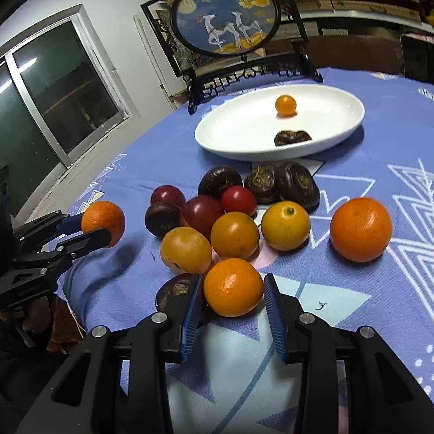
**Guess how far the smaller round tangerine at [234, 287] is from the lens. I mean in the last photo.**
10.7 centimetres.

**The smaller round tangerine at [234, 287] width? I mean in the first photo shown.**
3.4 centimetres.

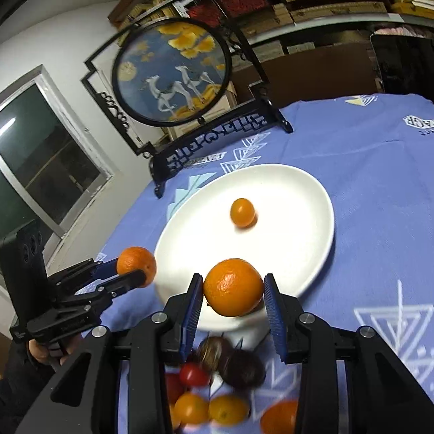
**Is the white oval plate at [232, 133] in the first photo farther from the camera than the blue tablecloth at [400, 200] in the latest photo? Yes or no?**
Yes.

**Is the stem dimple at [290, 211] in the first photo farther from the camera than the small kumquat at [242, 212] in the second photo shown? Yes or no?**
No.

